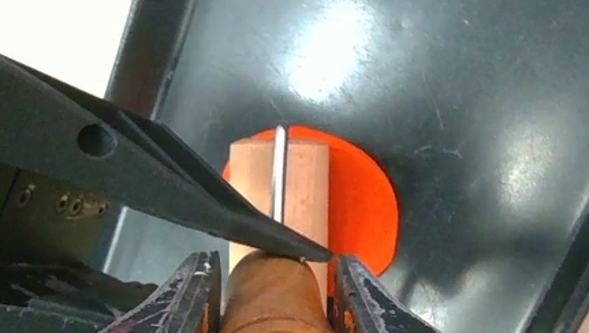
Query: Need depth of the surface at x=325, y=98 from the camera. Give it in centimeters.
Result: 26.6
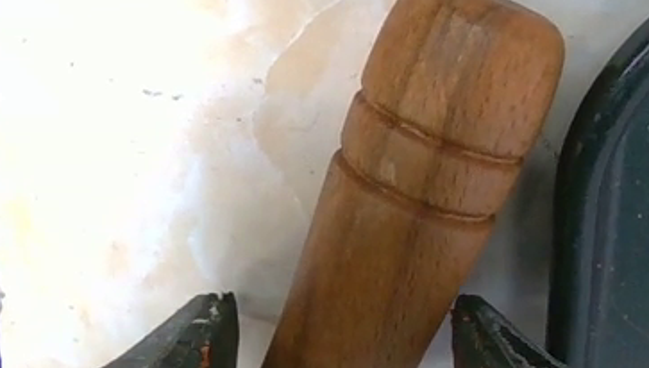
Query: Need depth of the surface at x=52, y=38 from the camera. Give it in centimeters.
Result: 13.5
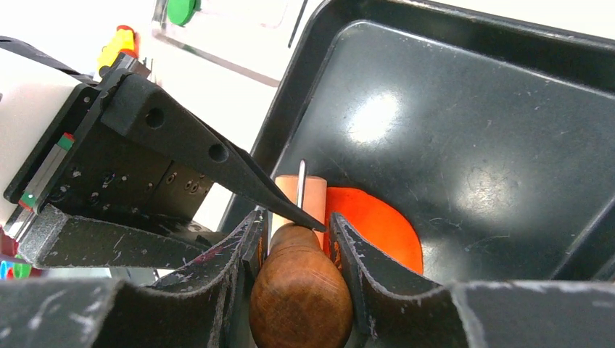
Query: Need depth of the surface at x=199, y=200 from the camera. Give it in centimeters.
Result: 18.0
